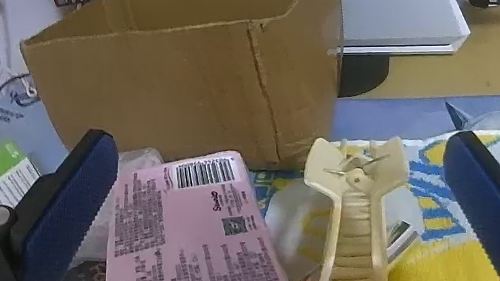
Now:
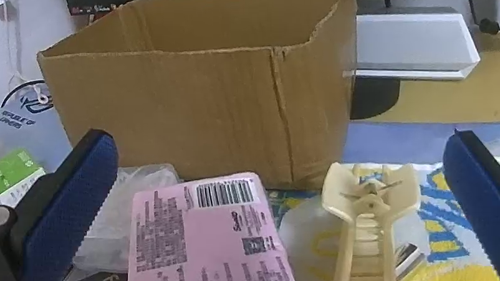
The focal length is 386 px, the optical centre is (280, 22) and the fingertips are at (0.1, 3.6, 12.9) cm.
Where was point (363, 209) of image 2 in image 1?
[350, 186]
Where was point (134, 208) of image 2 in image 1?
[115, 192]
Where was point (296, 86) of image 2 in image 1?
[277, 61]
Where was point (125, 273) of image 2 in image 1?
[105, 258]
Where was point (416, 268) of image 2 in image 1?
[409, 247]
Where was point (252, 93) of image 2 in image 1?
[233, 70]
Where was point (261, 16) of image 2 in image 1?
out of view
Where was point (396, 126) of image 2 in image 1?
[385, 102]
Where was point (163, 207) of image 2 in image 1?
[142, 189]
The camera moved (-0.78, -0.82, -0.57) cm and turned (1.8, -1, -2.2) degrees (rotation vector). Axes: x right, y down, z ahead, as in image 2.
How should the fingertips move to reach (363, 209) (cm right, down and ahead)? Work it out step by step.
Same point in image 1: (350, 186)
Lens distortion: too large to triangulate
Depth by eye ≈ 15.0 cm
Right of the camera ≈ 3.6 cm
Down from the camera ≈ 8.1 cm
Offset = (right, down, depth) - fingertips = (3.6, 8.1, 15.0) - (0.1, 3.6, 12.9) = (3.5, 4.5, 2.1) cm
Is that point where the fingertips would close? no
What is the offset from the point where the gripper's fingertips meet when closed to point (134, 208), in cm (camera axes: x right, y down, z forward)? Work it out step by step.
Same point in image 1: (115, 192)
Lens distortion: too large to triangulate
Depth by eye ≈ 15.9 cm
Right of the camera ≈ -6.9 cm
Down from the camera ≈ 8.8 cm
Offset = (right, down, depth) - fingertips = (-6.9, 8.8, 15.9) - (0.1, 3.6, 12.9) = (-7.0, 5.2, 3.0) cm
Is that point where the fingertips would close? no
